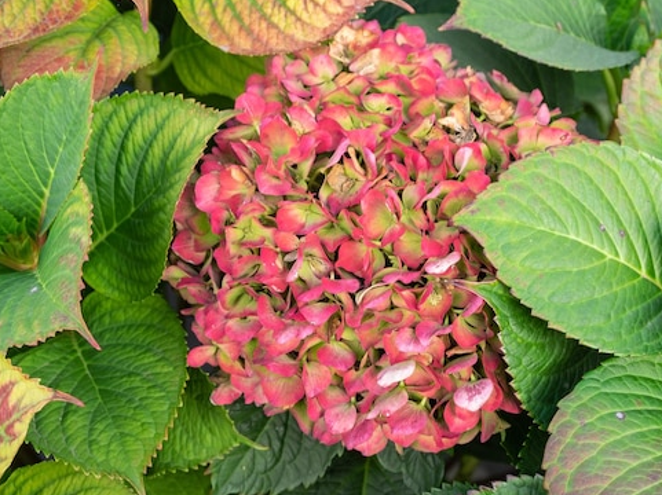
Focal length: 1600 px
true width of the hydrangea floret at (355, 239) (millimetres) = 158
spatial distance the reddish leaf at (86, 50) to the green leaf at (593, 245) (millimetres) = 248
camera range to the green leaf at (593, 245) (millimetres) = 603
